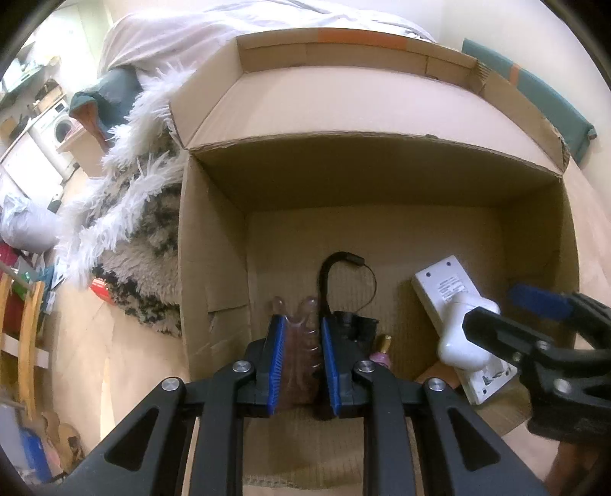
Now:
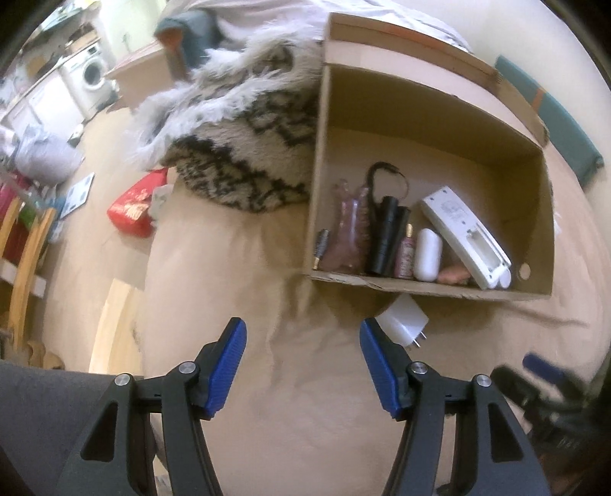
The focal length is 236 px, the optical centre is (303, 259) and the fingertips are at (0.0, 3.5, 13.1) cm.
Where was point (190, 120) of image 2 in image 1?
[94, 244]
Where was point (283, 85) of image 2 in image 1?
[168, 182]
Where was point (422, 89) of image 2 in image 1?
[366, 139]
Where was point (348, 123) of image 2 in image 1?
[280, 203]
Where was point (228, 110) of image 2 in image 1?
[123, 229]
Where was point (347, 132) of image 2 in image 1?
[285, 214]
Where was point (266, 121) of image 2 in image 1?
[159, 242]
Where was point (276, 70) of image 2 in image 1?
[163, 153]
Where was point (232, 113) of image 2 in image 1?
[126, 233]
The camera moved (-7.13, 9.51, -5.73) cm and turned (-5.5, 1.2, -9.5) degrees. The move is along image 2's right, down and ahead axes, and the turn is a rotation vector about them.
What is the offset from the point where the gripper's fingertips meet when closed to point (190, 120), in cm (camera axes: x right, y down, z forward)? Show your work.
In image 1: (94, 244)
Lens distortion: too large to triangulate
Depth ≈ 21.0 cm
Right of the camera ≈ -12.7 cm
Down from the camera ≈ -15.8 cm
From the fingertips = (right, down, depth) − fingertips = (-12.7, -15.8, 21.0) − (0.0, 3.5, 13.1) = (-12.7, -19.3, 7.9) cm
Would the fingertips close on that exact spot? no
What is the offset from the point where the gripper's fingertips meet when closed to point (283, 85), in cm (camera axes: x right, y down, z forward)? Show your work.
In image 1: (168, 182)
Lens distortion: too large to triangulate
Depth ≈ 20.0 cm
Right of the camera ≈ -2.1 cm
Down from the camera ≈ -18.5 cm
From the fingertips = (right, down, depth) − fingertips = (-2.1, -18.5, 20.0) − (0.0, 3.5, 13.1) = (-2.1, -22.0, 6.9) cm
Would the fingertips close on that exact spot? no
